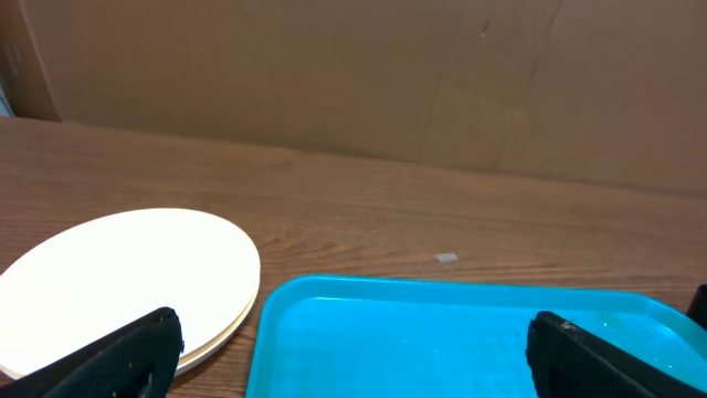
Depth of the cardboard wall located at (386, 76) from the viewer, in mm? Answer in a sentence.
The cardboard wall located at (386, 76) appears at a camera distance of 556 millimetres.
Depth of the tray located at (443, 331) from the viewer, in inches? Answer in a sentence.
The estimated depth of the tray located at (443, 331) from the camera is 12.4 inches.
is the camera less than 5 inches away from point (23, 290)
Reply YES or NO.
NO
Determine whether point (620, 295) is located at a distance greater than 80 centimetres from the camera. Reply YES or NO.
NO
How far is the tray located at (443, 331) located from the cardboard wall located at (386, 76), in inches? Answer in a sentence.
Taking depth into account, the tray located at (443, 331) and the cardboard wall located at (386, 76) are 15.4 inches apart.
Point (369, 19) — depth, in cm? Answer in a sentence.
The camera sees point (369, 19) at a depth of 51.1 centimetres.
